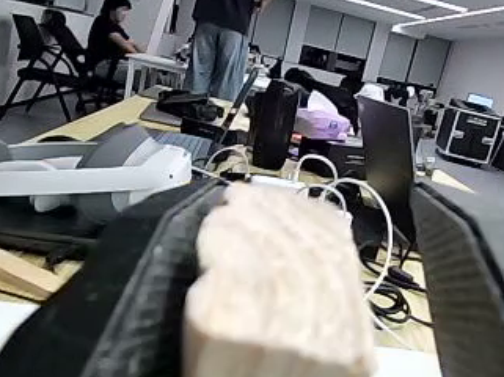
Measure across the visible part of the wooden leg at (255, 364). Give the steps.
Actual span ≈ 2.5 cm
Endpoints: (182, 364), (374, 365)
Span in pixels = √((374 - 182)² + (365 - 364)²) = 192 px
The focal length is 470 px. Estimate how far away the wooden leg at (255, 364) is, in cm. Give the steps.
Depth = focal length × actual span / span in pixels = 470 × 2.5 / 192 = 6.1 cm
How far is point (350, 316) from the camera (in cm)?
6.8
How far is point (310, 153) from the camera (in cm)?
121.9
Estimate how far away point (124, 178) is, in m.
0.51
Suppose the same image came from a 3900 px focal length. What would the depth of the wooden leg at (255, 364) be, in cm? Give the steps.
Depth = focal length × actual span / span in pixels = 3900 × 2.5 / 192 = 50.8 cm
